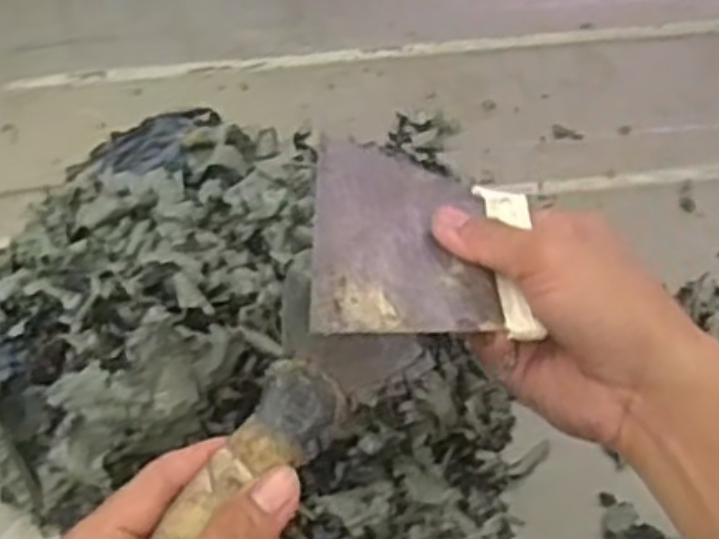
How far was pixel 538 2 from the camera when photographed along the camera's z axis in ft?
2.52

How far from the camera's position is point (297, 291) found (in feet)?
1.25

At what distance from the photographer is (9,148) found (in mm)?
687

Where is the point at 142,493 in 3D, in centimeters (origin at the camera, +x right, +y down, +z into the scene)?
(-8.0, 8.3, 37.5)

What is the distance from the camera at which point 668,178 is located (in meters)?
0.65

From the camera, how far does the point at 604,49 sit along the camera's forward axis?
28.48 inches

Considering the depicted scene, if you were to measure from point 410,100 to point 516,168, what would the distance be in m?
0.10

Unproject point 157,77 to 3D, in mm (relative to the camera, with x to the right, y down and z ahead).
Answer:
(-145, -141, 725)

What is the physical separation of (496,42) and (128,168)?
0.31 m

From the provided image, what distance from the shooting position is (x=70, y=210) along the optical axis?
545mm

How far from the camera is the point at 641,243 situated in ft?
2.03

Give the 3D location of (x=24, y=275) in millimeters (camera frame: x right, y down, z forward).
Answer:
(-174, 2, 529)

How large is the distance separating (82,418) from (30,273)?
0.09 m

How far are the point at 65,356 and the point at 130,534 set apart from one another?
0.17 metres

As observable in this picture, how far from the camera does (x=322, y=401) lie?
0.38 metres

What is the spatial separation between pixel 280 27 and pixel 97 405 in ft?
1.27

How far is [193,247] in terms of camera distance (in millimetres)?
536

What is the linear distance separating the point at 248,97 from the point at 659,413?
0.43m
